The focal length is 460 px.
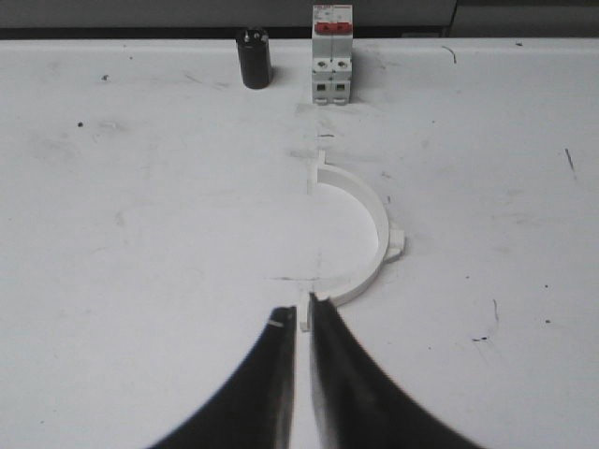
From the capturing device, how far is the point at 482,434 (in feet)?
0.96

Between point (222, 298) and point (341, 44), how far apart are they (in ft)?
0.78

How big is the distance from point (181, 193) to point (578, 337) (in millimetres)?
320

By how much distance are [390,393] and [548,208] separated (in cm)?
35.6

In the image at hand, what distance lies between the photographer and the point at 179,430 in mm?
65

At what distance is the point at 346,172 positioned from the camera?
0.38 m

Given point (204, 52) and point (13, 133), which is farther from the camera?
point (204, 52)

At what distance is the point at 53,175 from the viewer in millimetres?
409

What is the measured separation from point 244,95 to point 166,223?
15.4 cm

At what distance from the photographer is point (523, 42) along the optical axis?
1.562 feet

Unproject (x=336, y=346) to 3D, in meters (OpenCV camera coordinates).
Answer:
(0.008, 0.026, 0.090)

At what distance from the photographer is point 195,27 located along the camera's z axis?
0.50m

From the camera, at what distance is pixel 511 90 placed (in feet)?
1.46

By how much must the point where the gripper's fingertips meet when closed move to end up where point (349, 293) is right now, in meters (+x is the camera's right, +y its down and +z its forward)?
(0.035, 0.025, 0.215)

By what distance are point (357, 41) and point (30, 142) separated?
336 millimetres

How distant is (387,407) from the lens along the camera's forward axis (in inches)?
2.76

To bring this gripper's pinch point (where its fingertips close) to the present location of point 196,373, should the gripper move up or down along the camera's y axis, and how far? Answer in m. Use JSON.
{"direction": "down", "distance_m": 0.078}

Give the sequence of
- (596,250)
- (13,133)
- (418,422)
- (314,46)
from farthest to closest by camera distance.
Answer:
(13,133), (314,46), (596,250), (418,422)

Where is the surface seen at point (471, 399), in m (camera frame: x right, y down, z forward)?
(0.113, 0.121, 0.302)

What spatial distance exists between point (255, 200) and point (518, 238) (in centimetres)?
21.2

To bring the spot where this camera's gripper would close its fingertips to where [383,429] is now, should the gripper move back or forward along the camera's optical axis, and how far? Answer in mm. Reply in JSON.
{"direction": "back", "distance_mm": 52}

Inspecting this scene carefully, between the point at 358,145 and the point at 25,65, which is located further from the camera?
the point at 25,65

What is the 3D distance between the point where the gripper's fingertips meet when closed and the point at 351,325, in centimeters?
22.3

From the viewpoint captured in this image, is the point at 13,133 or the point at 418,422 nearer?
the point at 418,422

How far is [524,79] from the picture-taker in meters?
0.45

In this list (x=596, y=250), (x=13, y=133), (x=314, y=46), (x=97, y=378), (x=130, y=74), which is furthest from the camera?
(x=130, y=74)

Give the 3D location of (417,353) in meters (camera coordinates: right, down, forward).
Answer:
(0.083, 0.096, 0.319)
